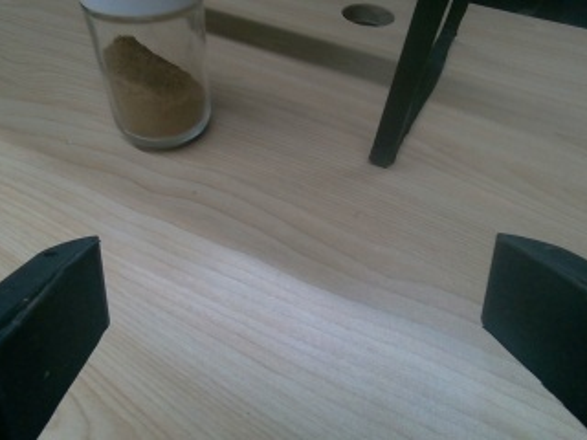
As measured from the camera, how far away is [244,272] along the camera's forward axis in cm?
18.8

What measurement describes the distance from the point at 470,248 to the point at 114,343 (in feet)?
0.58

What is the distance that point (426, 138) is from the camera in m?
0.27

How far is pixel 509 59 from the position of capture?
35.7cm

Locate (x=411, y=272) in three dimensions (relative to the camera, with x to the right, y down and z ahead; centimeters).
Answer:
(5.7, 2.5, 20.0)

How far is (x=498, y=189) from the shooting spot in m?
0.25

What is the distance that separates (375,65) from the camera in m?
0.33

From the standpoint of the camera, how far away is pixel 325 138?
26.1 cm

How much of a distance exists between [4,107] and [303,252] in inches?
8.81

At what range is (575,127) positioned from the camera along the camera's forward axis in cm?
30.0

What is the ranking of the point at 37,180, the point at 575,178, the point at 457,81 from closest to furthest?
1. the point at 37,180
2. the point at 575,178
3. the point at 457,81

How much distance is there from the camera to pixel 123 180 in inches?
8.52

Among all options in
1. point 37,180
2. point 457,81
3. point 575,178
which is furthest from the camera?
point 457,81

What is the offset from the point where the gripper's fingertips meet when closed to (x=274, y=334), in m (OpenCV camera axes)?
(-0.007, 0.042, 0.057)

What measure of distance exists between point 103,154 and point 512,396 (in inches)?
9.38

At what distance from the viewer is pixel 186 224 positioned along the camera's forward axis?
20.2cm

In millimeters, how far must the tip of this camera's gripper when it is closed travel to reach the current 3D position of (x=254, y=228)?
94

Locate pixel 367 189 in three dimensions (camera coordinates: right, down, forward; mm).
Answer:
(42, -17, 233)

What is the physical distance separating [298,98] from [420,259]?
14.8cm

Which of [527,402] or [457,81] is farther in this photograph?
[457,81]

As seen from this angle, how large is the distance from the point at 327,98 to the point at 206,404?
220 mm

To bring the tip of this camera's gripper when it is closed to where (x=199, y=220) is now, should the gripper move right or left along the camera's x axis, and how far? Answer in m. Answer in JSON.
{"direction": "left", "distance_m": 0.048}

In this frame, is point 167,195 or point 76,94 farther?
point 76,94

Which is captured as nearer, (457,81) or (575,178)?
(575,178)

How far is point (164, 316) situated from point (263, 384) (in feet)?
0.17

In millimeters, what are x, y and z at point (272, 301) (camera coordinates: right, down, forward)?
(-10, 37, 180)

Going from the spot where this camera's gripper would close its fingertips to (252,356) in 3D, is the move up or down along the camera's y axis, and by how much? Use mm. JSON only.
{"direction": "down", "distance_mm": 50}
